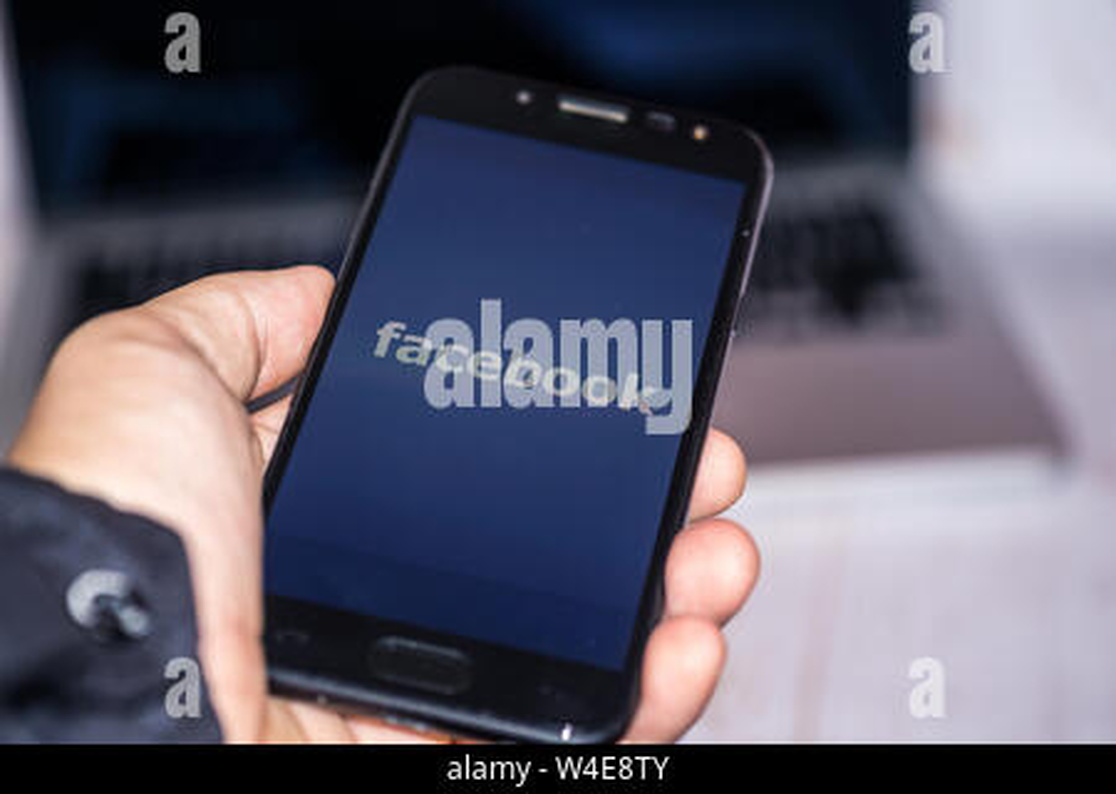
i wonder if the black smartphone at (509, 410) is wider than 10 cm
(yes/no)

no

How long is the black smartphone at (509, 410) in actual size? Reply in plain English.

13.8 cm, roughly.

What distance is the black smartphone at (509, 410) from the camera at? Reply in plain English.

Estimated at 43.4 cm.

